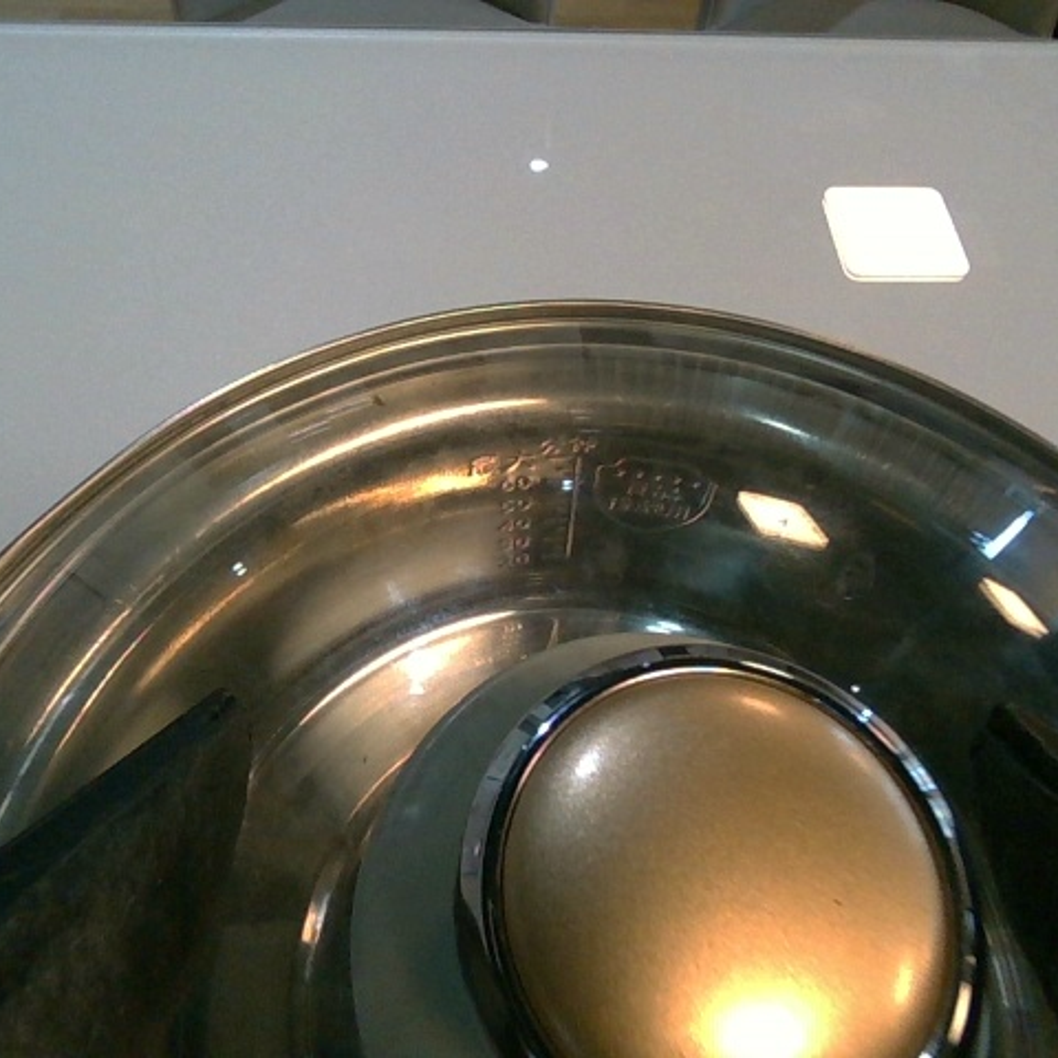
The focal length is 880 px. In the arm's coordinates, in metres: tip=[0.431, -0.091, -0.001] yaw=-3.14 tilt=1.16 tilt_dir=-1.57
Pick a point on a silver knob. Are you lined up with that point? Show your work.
Silver knob: at (728, 871)
Spot straight below the gripper: (604, 727)
Error right in the image ≈ 0.008 m
Error up in the image ≈ -0.021 m
Image right, in the arm's axes = (cos(yaw), sin(yaw)) = (cos(-3.14), sin(-3.14)) = (-1.000, -0.002)
Image up, in the arm's axes = (-sin(yaw), cos(yaw)) = (0.002, -1.000)
Move = error right · image right + error up · image up = 0.008 · (-1.000, -0.002) + (-0.021) · (0.002, -1.000) = (-0.008, 0.021) m
New position = tip + move = (0.431, -0.091) + (-0.008, 0.021) = (0.423, -0.070) m
Length of the move = √((-0.008)² + 0.021²) = 0.022 m
Lined up (within 0.02 m)? 0.022 ≥ 0.02, so no
